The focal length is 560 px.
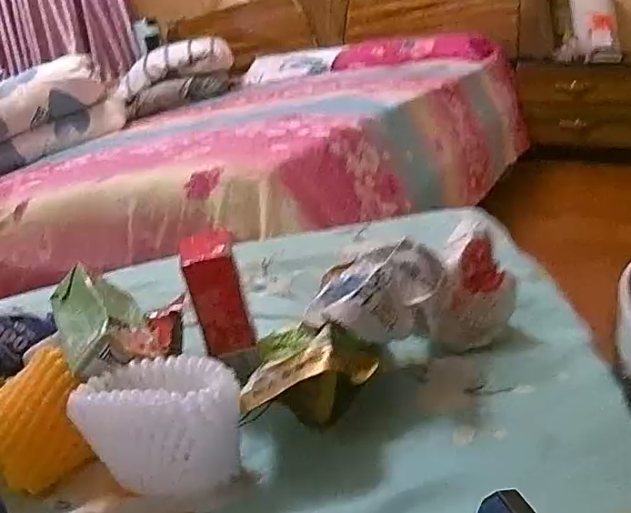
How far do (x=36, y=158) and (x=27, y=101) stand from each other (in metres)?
0.185

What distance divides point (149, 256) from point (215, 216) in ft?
0.454

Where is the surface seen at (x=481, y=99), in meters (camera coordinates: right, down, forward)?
(0.512, -0.487, 1.642)

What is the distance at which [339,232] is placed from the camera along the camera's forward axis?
0.471 meters

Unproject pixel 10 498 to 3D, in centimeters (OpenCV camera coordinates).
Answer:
(-14.9, 11.7, 23.0)

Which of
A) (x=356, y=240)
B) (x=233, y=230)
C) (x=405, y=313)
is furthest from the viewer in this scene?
(x=233, y=230)

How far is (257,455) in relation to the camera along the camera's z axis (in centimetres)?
24.0

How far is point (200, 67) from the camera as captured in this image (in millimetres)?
2091

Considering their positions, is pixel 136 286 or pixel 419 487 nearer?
pixel 419 487

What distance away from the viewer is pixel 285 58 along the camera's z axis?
2.400 m

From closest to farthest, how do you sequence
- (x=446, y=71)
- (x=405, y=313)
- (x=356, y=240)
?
(x=405, y=313)
(x=356, y=240)
(x=446, y=71)

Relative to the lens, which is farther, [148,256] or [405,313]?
[148,256]

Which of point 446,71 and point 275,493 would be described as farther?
point 446,71

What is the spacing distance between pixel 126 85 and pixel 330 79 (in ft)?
2.789

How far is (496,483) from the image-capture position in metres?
0.198

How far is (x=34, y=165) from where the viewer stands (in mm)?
1479

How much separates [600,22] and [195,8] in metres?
1.997

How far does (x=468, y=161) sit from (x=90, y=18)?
225.6 cm

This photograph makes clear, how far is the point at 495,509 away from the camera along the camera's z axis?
99 mm

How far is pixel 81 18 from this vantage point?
105.06 inches

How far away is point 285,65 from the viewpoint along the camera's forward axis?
7.758ft

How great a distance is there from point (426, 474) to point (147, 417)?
0.114 meters

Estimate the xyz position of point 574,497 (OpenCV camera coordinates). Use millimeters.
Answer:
(100, 85, 182)
